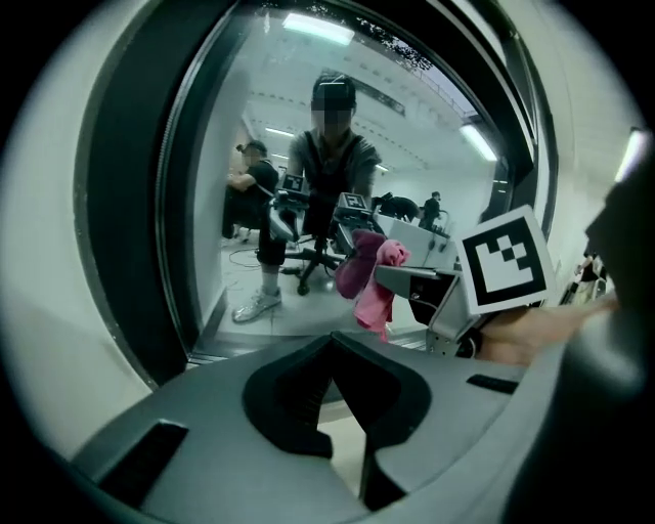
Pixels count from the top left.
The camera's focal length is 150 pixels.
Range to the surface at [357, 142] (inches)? 23.0 in
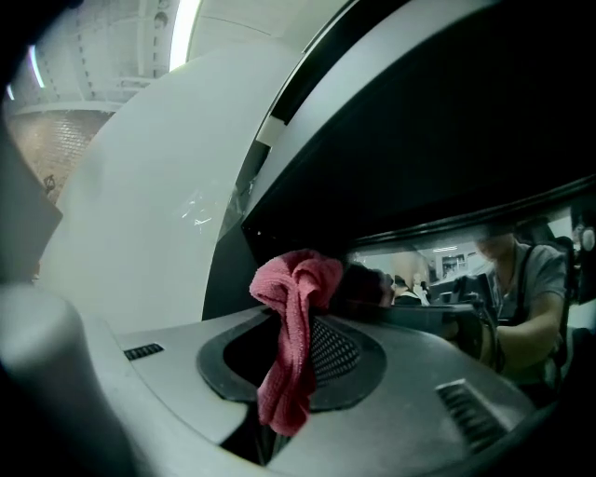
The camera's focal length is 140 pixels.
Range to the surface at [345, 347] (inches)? 2.3 in
